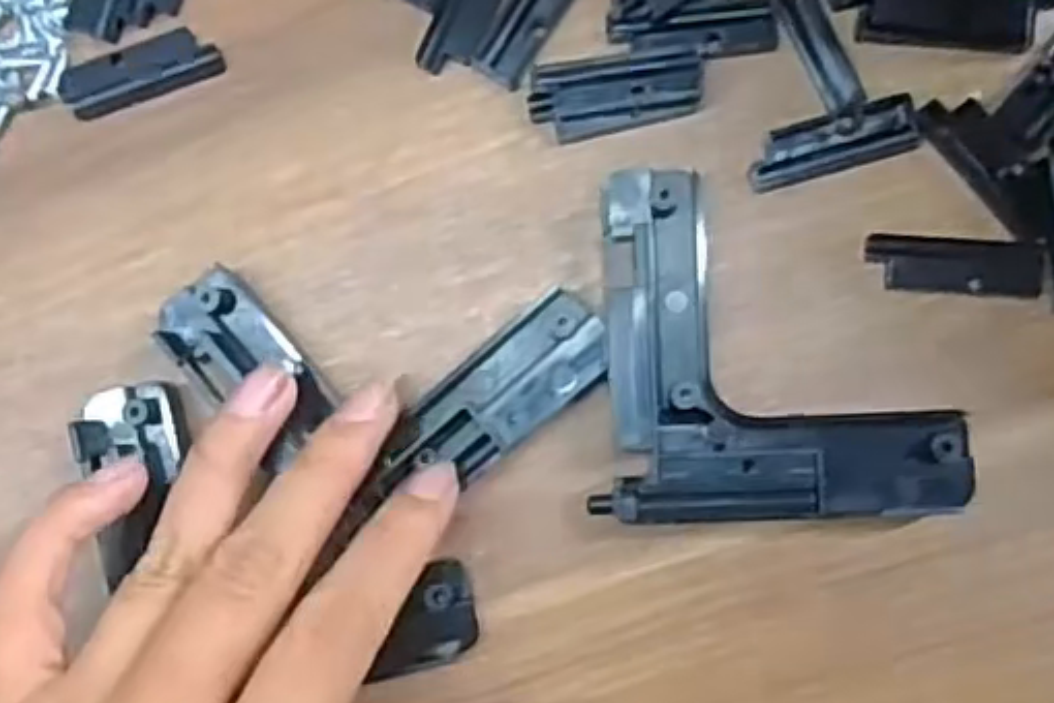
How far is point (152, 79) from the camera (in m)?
0.262
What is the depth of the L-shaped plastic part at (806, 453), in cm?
24.5
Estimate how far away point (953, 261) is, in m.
0.244
